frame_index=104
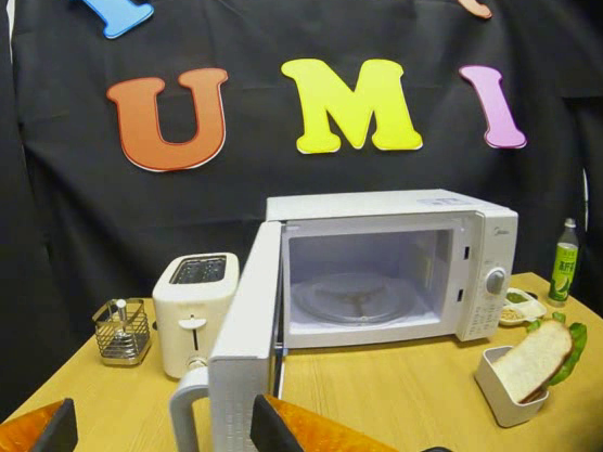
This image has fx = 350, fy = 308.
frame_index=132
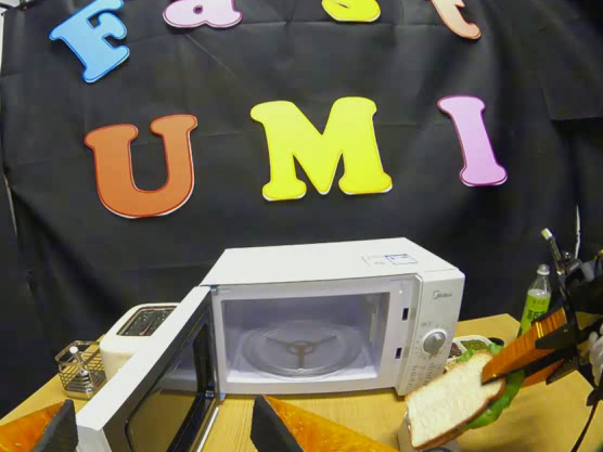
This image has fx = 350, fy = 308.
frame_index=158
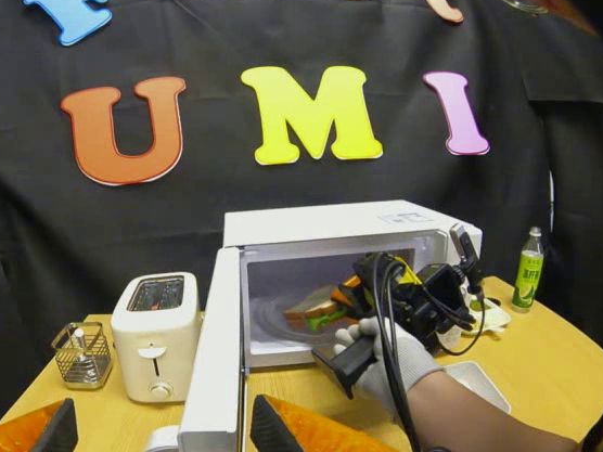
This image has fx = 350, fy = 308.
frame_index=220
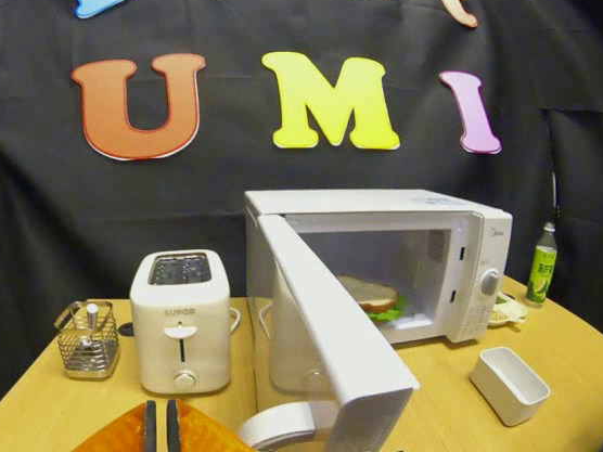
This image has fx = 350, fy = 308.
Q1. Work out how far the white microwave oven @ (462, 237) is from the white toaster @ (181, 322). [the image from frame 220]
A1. 0.442 m

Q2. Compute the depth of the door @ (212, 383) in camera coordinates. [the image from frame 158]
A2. 0.175 m

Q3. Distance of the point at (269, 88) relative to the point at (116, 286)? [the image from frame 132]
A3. 0.750 m

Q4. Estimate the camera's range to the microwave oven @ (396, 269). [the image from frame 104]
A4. 0.737 m

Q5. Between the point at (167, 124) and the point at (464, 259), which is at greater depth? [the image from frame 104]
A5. the point at (167, 124)

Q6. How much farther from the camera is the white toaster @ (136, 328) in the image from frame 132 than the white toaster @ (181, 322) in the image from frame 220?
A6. 0.152 m

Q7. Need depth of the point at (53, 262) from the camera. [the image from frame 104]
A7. 0.735 m

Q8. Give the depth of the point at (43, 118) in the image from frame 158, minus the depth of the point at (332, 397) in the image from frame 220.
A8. 0.542 m

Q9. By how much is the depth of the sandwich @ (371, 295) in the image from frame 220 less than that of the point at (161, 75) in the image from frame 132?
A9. 0.279 m

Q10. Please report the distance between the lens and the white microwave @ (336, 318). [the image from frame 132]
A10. 0.732 m

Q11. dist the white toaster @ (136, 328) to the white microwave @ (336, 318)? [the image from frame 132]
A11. 0.420 m

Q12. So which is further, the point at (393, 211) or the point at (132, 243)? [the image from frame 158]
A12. the point at (132, 243)

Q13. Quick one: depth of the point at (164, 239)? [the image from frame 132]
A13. 0.845 m

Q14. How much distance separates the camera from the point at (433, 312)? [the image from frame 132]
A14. 0.502 m

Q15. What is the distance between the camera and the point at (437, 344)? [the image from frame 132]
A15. 0.509 m

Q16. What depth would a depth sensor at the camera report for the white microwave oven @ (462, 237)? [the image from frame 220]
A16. 0.520 m

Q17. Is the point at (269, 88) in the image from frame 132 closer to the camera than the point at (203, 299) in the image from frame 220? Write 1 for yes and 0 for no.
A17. 0

